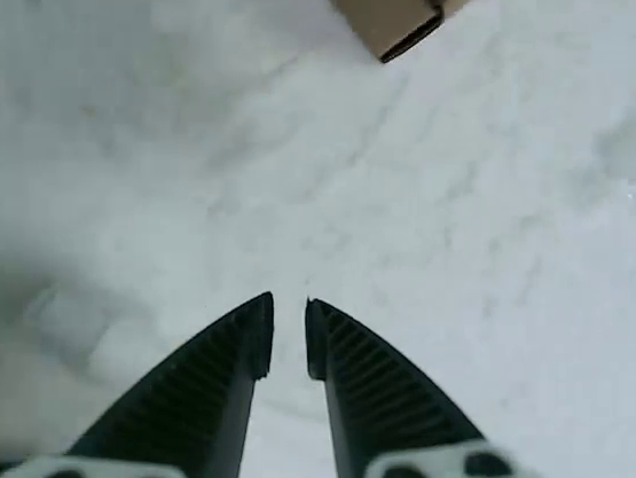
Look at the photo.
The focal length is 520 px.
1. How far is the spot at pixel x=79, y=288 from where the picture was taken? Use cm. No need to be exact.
19 cm, roughly.
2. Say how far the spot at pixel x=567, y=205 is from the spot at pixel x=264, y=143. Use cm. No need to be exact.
Looks like 14 cm.
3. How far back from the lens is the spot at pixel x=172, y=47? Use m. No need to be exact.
The depth is 0.20 m.
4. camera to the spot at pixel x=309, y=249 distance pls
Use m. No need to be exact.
0.21 m from the camera.
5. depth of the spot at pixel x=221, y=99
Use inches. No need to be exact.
The camera is 8 in from the spot at pixel x=221, y=99.
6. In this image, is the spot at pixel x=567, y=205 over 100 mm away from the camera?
yes
